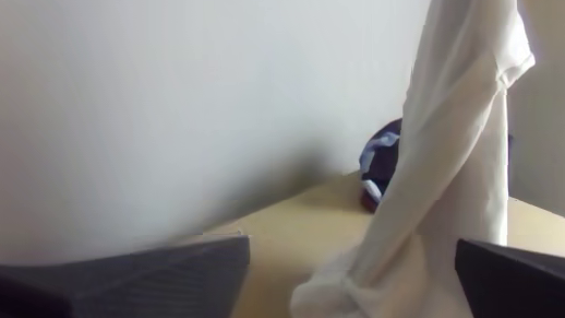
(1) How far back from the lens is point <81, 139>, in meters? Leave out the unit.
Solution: 0.549
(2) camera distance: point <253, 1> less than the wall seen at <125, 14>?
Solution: No
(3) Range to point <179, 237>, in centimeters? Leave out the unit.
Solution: 73.1
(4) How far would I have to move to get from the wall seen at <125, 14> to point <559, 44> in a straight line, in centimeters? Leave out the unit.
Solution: 187.5
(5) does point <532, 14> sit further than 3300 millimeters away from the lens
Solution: No
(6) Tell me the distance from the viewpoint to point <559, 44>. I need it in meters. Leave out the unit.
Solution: 1.435
